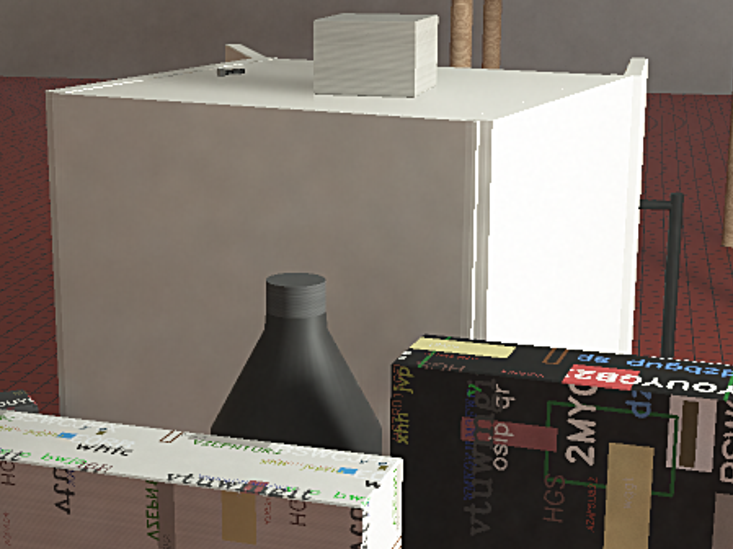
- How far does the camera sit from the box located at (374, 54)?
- ~36.5 inches
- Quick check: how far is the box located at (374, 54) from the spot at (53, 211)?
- ~9.4 inches
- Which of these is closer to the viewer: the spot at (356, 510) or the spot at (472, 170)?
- The spot at (356, 510)
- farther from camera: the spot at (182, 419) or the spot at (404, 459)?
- The spot at (182, 419)
